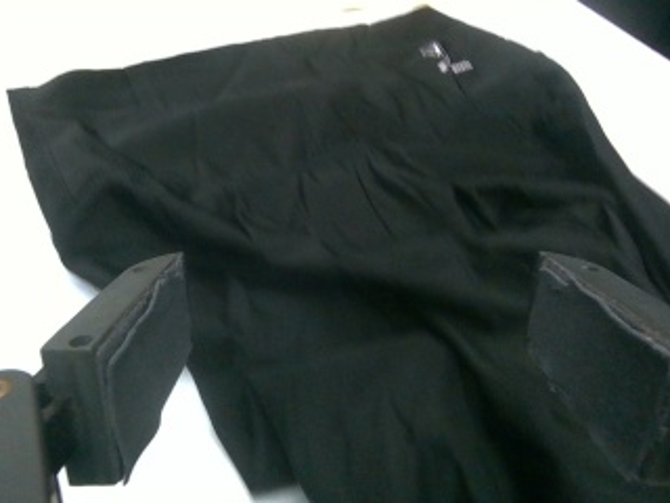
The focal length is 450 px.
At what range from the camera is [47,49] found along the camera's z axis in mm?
245

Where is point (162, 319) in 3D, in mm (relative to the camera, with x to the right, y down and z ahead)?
(-32, 13, 82)

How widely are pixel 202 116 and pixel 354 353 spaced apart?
0.146 meters

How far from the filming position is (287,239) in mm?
197

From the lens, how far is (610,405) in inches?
2.97

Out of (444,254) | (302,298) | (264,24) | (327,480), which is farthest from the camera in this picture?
(264,24)

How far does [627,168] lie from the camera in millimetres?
289

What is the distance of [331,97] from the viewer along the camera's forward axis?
0.267 m

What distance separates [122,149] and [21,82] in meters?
0.073

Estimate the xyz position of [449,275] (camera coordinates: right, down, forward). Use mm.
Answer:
(50, 11, 202)

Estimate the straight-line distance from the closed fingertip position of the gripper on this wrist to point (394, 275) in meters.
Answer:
0.083

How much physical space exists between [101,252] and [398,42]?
0.266 metres

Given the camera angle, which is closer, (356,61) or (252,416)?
(252,416)

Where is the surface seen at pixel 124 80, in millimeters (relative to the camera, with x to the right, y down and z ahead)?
(-116, -94, 242)

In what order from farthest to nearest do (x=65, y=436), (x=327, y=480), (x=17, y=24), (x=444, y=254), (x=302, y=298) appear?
(x=17, y=24) > (x=444, y=254) > (x=302, y=298) > (x=327, y=480) > (x=65, y=436)

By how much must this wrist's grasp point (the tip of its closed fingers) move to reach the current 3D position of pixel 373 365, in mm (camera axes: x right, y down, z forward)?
(10, 37, 59)

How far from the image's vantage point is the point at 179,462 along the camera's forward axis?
0.466 feet

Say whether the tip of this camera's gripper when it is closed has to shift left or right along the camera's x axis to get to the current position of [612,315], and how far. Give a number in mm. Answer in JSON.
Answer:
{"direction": "right", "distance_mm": 40}

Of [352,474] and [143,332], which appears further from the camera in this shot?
[352,474]

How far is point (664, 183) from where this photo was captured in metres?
0.320

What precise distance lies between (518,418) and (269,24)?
295mm

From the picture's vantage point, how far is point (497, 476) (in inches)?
6.23

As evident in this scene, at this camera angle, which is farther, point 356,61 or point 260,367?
point 356,61

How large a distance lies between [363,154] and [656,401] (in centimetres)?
20.4

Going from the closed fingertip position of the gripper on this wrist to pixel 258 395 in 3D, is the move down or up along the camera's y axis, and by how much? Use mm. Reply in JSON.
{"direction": "down", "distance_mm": 43}

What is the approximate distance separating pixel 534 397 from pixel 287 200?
0.133 metres

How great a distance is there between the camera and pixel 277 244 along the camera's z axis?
0.192 meters
